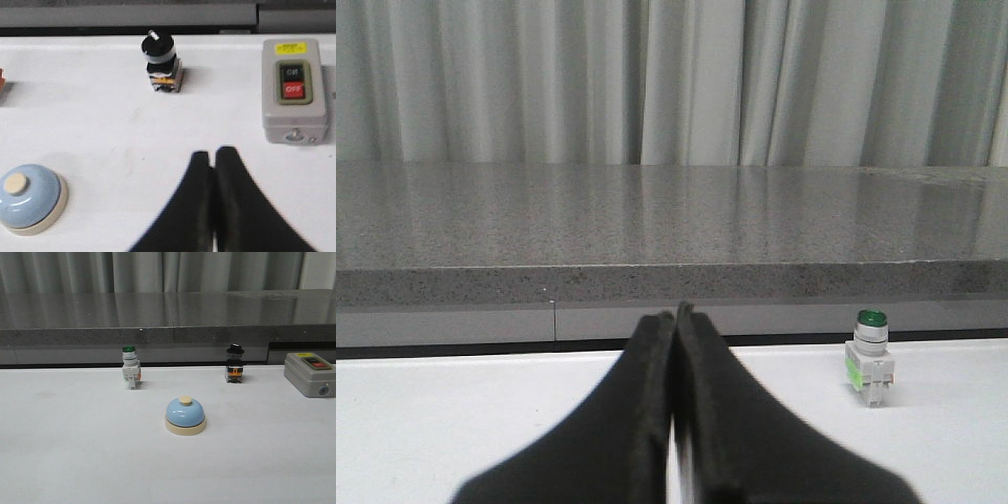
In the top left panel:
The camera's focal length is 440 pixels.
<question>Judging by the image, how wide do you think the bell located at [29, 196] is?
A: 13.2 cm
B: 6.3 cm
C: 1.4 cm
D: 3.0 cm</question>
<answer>B</answer>
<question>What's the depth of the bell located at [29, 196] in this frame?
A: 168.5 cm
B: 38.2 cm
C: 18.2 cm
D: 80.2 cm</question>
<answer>B</answer>
